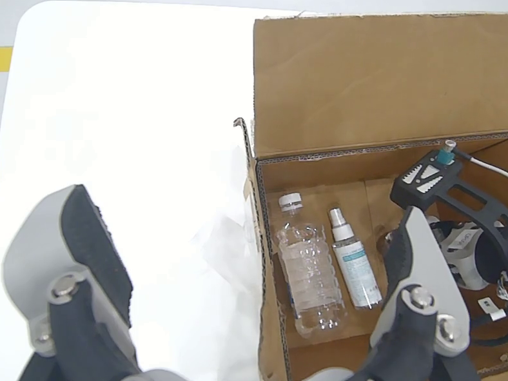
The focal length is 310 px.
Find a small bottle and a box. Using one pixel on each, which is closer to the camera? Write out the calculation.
Small bottle: pixel (349, 251), depth ≈ 41.5 cm
Box: pixel (352, 98), depth ≈ 26.2 cm
Depths: 26.2 < 41.5
Answer: box
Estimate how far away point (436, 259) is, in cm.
10.1
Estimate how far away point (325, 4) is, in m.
1.241
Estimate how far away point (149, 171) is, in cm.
44.3
